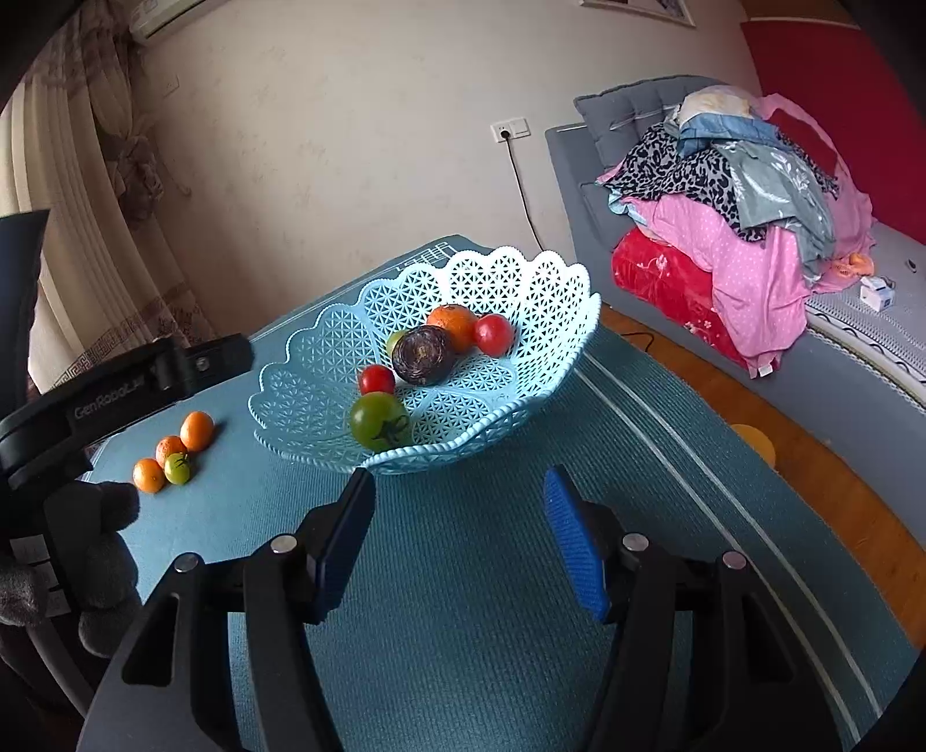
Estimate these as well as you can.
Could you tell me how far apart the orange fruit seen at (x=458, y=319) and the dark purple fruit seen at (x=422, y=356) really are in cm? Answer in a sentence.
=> The vector from the orange fruit seen at (x=458, y=319) to the dark purple fruit seen at (x=422, y=356) has a length of 3.9 centimeters.
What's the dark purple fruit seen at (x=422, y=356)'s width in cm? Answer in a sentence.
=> The width across the dark purple fruit seen at (x=422, y=356) works out to 4.1 centimeters.
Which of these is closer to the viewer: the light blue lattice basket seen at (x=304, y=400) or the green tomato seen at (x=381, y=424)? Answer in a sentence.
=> From the camera's viewpoint, the closer of the light blue lattice basket seen at (x=304, y=400) and the green tomato seen at (x=381, y=424) is the green tomato.
